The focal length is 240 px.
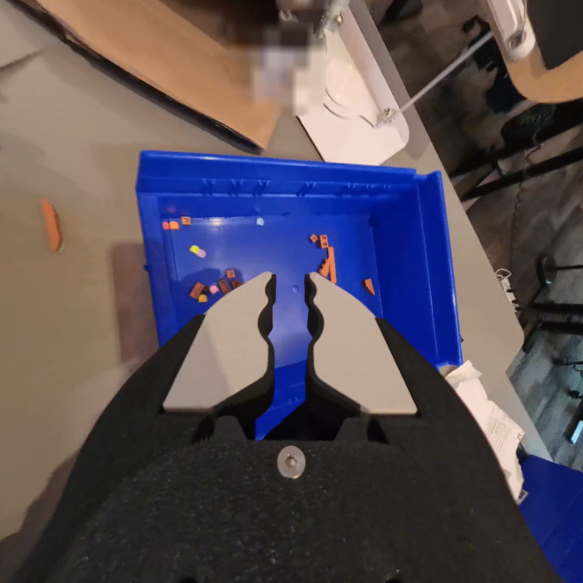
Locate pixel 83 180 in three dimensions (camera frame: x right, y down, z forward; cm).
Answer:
(-19.7, -10.5, 23.2)

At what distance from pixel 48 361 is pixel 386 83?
53.8 centimetres

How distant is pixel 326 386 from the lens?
0.069m

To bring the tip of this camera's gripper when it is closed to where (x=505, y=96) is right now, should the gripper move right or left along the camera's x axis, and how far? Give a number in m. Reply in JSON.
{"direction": "right", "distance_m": 1.323}

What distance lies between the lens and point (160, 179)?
0.189 m

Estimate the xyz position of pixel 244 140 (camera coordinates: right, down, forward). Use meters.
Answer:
(-0.055, -0.179, 0.289)

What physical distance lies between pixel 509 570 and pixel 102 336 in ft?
0.955

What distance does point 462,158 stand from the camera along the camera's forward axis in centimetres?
164.2

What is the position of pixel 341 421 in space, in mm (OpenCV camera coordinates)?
(14, 37, 70)

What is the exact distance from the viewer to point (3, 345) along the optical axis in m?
0.209

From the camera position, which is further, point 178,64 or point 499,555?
point 178,64

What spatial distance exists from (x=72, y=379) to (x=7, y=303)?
0.274 ft

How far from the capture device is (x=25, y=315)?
0.214 m

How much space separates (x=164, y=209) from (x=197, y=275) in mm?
71

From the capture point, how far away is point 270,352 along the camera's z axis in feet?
0.260

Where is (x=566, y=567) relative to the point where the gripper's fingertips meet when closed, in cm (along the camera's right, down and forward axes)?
(45.8, 46.7, 26.2)

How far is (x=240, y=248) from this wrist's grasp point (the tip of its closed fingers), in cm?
15.5

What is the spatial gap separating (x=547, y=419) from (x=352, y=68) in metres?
2.829

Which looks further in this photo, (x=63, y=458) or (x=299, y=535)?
(x=63, y=458)

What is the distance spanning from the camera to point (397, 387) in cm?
6.9

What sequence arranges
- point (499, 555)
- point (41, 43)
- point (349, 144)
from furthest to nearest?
point (349, 144) → point (41, 43) → point (499, 555)

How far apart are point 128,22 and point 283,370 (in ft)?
1.297

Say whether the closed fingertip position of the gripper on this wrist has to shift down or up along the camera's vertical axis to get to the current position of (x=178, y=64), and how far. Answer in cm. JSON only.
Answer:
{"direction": "up", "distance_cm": 23.1}

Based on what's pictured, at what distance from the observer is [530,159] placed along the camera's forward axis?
6.510ft

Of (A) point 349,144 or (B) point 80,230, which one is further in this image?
(A) point 349,144

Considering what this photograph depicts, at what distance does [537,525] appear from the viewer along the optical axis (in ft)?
1.543

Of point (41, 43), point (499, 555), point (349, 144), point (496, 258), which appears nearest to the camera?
point (499, 555)
